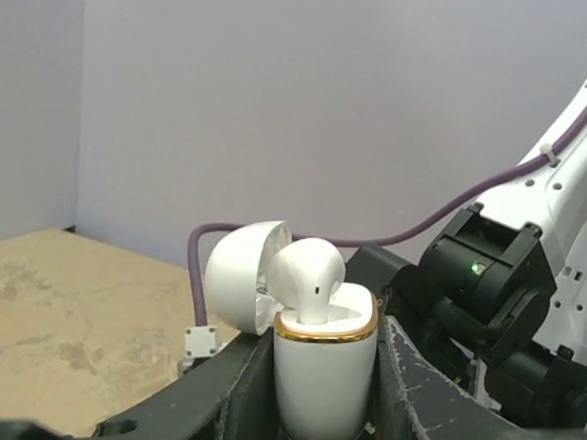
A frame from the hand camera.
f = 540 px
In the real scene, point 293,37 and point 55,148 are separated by 17.3 inches, point to point.
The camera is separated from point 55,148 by 36.5 inches.
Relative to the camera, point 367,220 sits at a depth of 31.2 inches.
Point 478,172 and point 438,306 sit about 18.1 inches from each other.
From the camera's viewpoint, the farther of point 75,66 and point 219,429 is point 75,66.
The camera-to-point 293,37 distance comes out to 30.7 inches.
